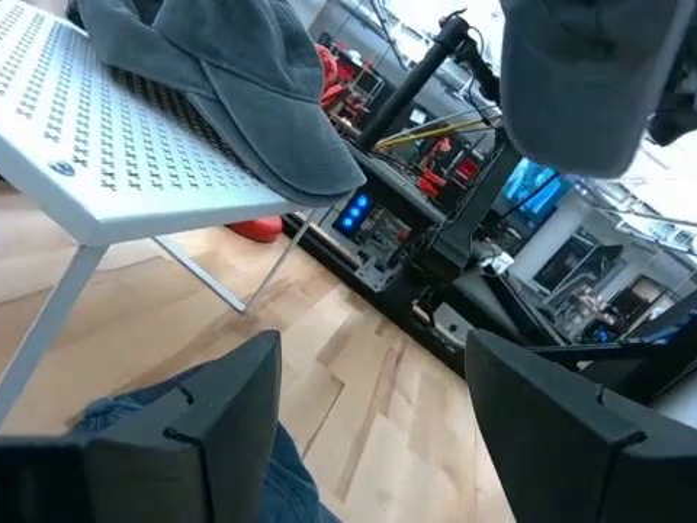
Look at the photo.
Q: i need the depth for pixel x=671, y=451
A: 2.2 inches.
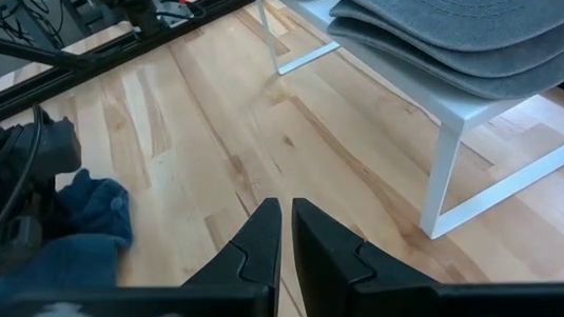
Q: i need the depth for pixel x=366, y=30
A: 8.0 inches.
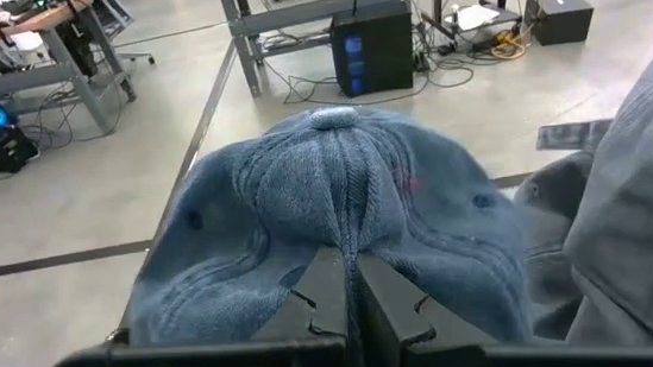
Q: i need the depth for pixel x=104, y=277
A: 60.7 inches.
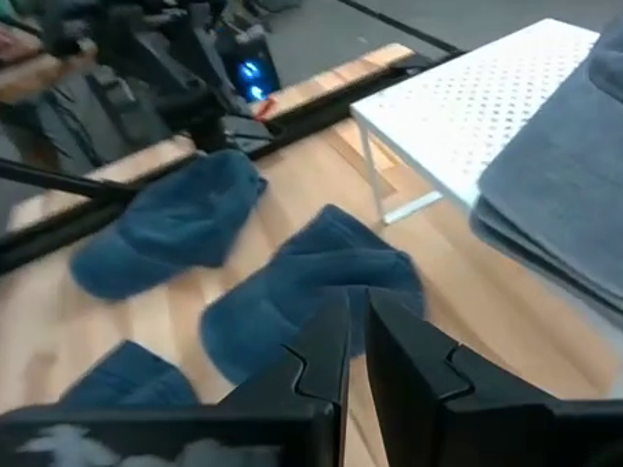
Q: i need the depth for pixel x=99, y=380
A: 16.7 inches.
